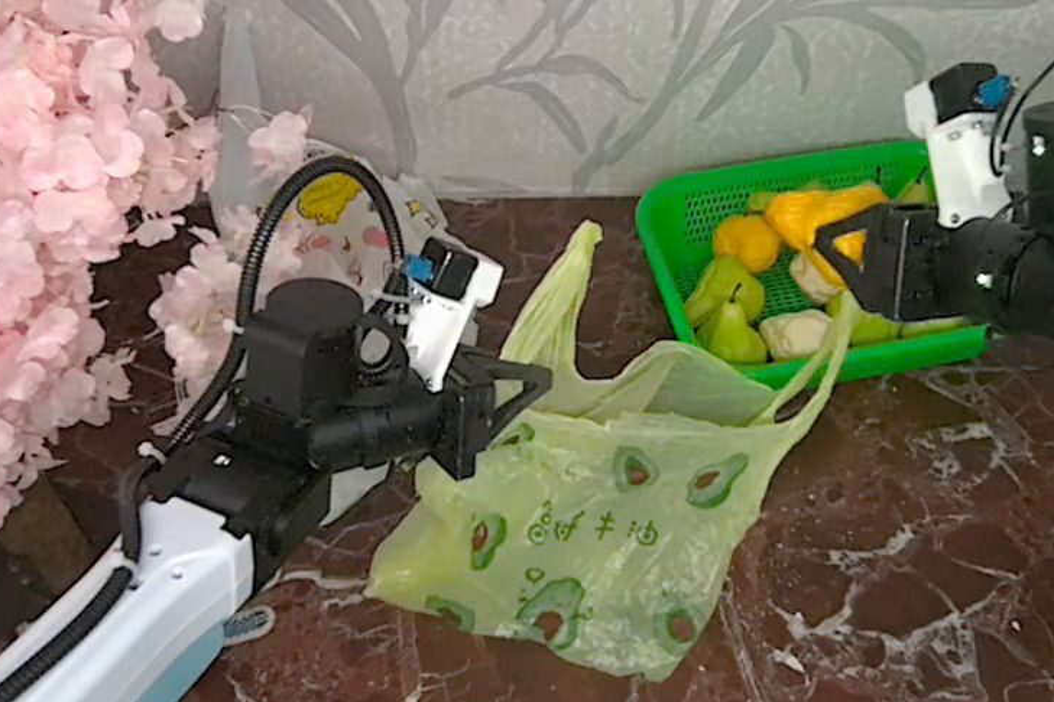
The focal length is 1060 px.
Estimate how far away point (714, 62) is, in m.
1.142
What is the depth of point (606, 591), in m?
0.814
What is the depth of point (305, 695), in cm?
87.2
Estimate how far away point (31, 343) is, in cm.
62.0
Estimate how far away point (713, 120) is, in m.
1.204
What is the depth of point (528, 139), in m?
1.214
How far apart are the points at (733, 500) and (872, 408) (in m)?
0.292
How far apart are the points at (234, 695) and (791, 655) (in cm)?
46.3
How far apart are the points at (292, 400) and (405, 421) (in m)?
0.093
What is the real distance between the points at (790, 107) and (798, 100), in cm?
1.3
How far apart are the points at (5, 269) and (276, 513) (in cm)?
19.0
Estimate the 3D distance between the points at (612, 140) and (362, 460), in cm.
64.7
